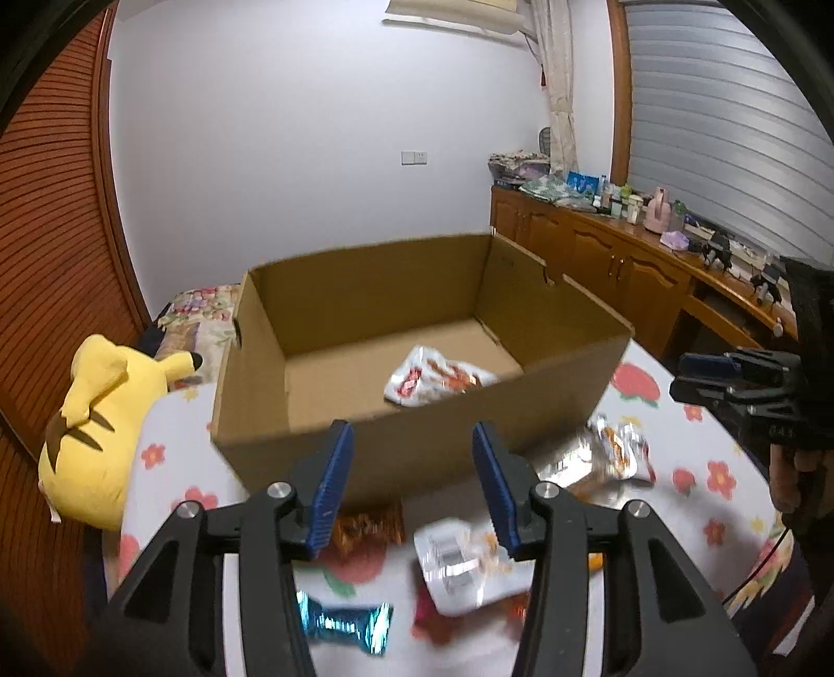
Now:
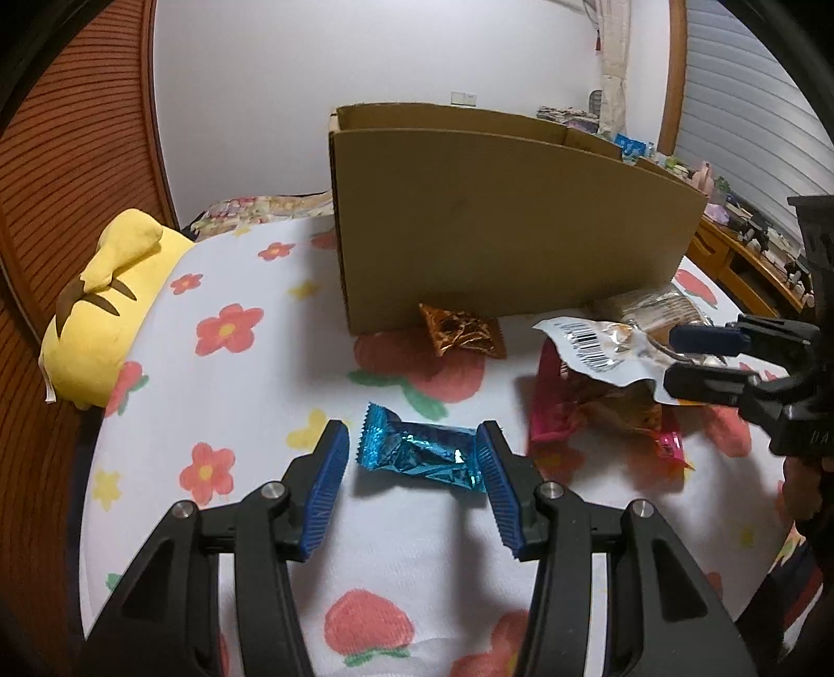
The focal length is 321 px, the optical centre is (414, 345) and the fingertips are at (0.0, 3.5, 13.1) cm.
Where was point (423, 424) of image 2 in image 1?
[335, 607]
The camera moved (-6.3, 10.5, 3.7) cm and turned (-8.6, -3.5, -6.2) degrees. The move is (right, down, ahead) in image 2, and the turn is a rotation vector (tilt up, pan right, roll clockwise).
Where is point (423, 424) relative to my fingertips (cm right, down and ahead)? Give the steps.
Same point in image 1: (335, 607)
Lens distortion: too large to triangulate
Estimated depth ≈ 13.9 cm
Right of the camera = (x − centre x) × depth / focal length = (423 − 414) × 13.9 / 321 = 0.4 cm
Down from the camera = (y − centre y) × depth / focal length = (424 − 345) × 13.9 / 321 = 3.4 cm
From the fingertips = (right, down, depth) − fingertips = (0.4, 3.4, 13.9) − (0.0, 3.5, 13.1) = (0.4, -0.1, 0.8) cm
Would closing now pinch that exact spot? maybe
